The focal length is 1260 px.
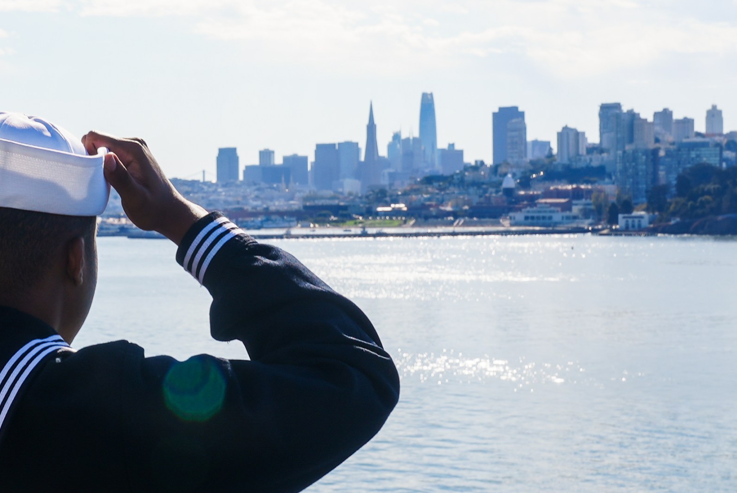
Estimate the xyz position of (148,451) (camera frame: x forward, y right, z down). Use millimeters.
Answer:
(1577, -278, 259)

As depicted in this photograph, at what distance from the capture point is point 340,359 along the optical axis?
1713mm

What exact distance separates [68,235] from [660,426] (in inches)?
1010

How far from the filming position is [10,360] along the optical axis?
5.31 ft

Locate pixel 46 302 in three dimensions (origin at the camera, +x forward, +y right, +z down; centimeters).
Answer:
(177, -46, 8)

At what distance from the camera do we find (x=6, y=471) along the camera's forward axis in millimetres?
1580

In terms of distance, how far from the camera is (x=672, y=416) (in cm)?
2778

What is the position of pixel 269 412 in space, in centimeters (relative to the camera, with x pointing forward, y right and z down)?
(160, -13, 21)

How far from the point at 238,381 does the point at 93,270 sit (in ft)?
1.12

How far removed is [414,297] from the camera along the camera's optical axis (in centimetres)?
6848

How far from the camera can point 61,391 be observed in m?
1.59

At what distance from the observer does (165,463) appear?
1585 millimetres

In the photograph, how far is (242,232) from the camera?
1955 mm

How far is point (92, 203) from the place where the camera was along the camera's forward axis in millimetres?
1731

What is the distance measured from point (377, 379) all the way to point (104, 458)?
0.39 m

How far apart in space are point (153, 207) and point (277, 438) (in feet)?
1.64
